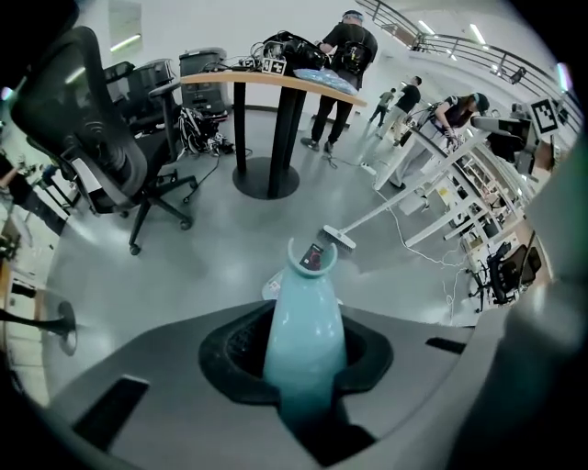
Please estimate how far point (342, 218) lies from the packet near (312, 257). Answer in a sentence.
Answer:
A string stretched from point (342, 218) to the packet near (312, 257) would measure 45cm.
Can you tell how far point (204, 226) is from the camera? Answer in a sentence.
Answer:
Looking through the camera, point (204, 226) is about 83cm away.
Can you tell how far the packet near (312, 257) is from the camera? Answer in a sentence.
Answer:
The scene depth at the packet near (312, 257) is 88cm.
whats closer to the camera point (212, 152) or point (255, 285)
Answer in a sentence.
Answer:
In the depth comparison of point (212, 152) and point (255, 285), the closer one is point (255, 285).
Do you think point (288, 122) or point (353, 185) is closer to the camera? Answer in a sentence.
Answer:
For point (288, 122) versus point (353, 185), closer to the camera is point (288, 122).
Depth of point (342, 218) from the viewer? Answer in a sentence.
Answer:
In camera coordinates, point (342, 218) has a depth of 110cm.
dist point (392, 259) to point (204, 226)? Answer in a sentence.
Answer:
In the real scene, point (392, 259) and point (204, 226) are separated by 145cm, point to point.
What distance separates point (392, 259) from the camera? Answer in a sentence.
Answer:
The z-distance from the camera to point (392, 259) is 101cm.
